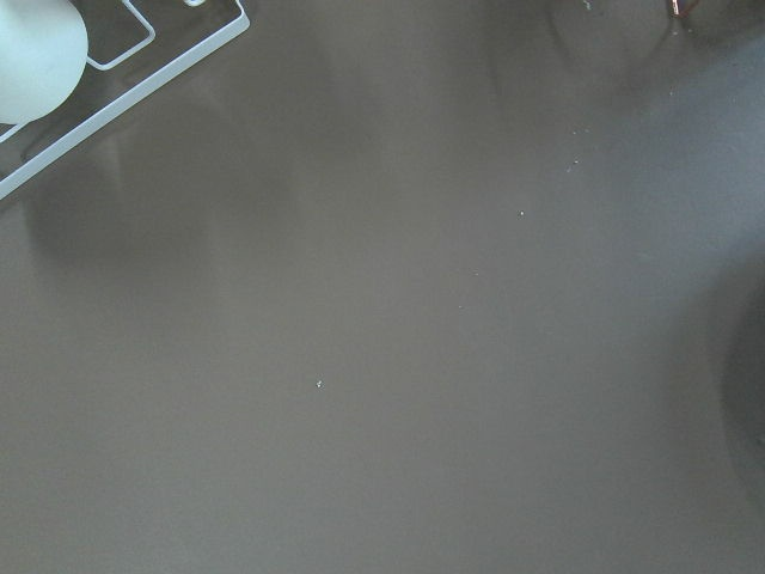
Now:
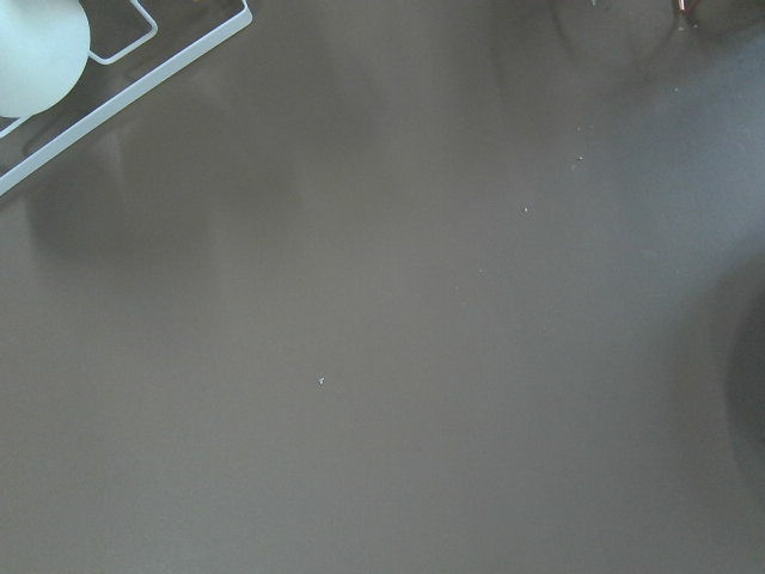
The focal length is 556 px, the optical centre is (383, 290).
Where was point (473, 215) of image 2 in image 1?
[470, 219]
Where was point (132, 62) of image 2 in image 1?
[129, 68]
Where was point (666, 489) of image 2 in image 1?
[663, 491]
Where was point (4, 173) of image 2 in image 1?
[3, 178]
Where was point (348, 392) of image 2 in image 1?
[346, 396]
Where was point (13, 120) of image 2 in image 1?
[11, 126]
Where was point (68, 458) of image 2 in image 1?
[67, 463]
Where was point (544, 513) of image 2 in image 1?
[542, 515]
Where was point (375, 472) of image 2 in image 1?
[373, 476]
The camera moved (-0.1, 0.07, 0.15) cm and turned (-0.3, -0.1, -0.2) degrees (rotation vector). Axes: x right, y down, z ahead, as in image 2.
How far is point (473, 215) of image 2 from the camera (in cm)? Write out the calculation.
In image 1: (470, 219)
Lens distortion: small
Without the rotation = (470, 219) rotated by (0.3, 0.1, 0.2) degrees = (471, 216)
Parallax in x = 471 - 473 = -2 px, too small to triangulate
Estimated depth ≈ 36.0 cm
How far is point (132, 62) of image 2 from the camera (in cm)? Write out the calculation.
In image 1: (129, 68)
Lens distortion: small
Without the rotation = (129, 68) rotated by (0.3, 0.1, 0.2) degrees = (130, 64)
Parallax in x = 130 - 132 = -2 px, too small to triangulate
Estimated depth ≈ 37.0 cm
